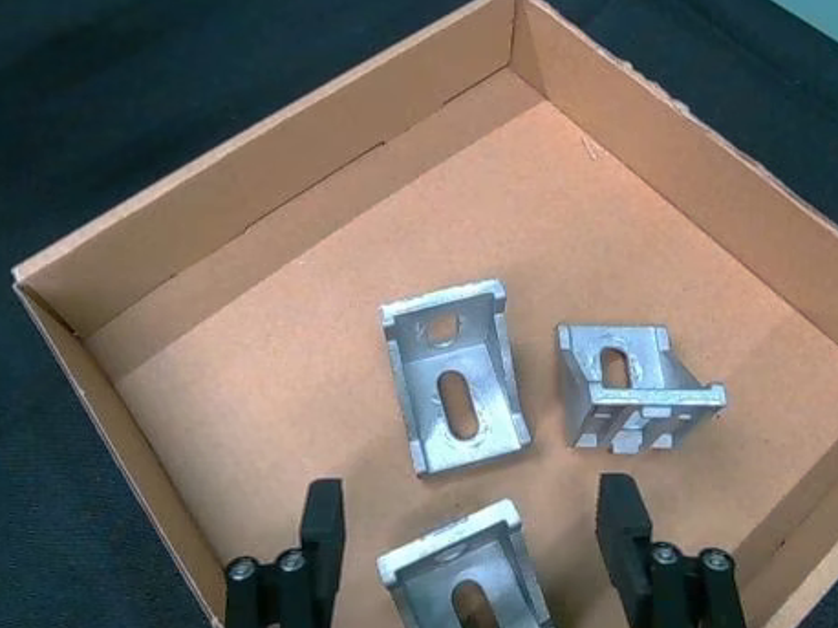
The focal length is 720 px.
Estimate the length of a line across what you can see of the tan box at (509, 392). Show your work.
Real size ≈ 20.4 cm
Edges: (189, 581), (815, 212)
Size in the image = sqrt((815 - 189)^2 + (581 - 212)^2) = 727 px
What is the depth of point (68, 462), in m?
0.218
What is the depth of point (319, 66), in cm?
30.2
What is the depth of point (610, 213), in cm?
26.2
